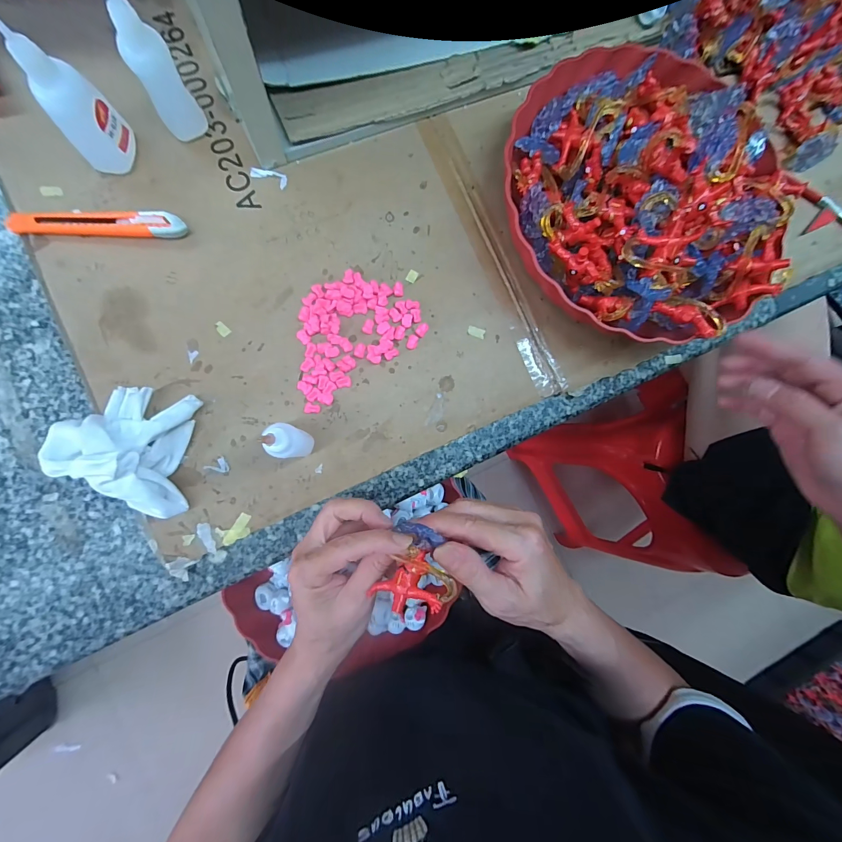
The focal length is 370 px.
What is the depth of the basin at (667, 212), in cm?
30.1
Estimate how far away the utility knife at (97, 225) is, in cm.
28.3
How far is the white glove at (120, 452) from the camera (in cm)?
25.8
